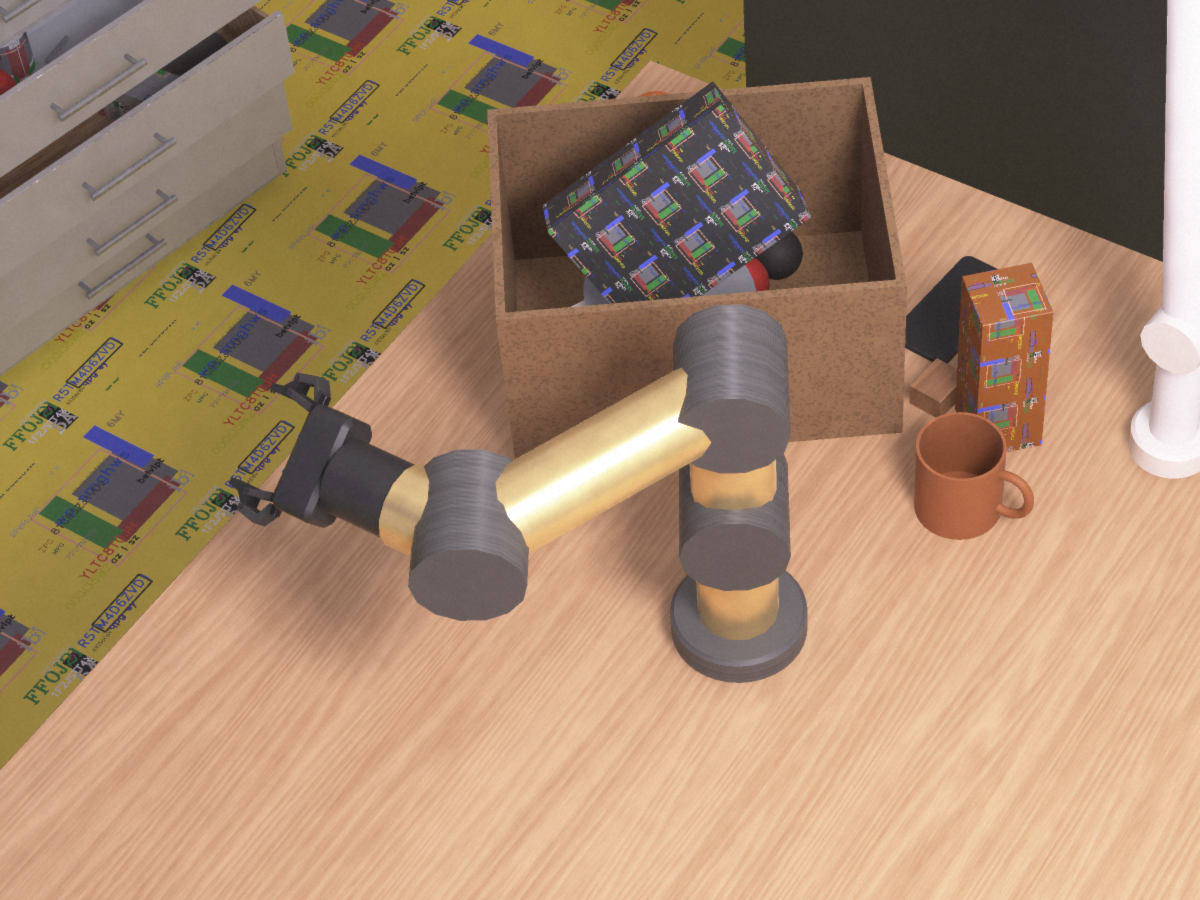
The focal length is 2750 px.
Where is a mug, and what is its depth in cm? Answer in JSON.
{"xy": [963, 477], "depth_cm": 278.9}
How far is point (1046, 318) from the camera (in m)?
2.666
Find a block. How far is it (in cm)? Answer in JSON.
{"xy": [935, 389], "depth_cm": 283.6}
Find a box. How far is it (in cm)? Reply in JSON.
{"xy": [1005, 352], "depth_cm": 269.1}
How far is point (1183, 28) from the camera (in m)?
2.372
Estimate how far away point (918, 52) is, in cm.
329.4
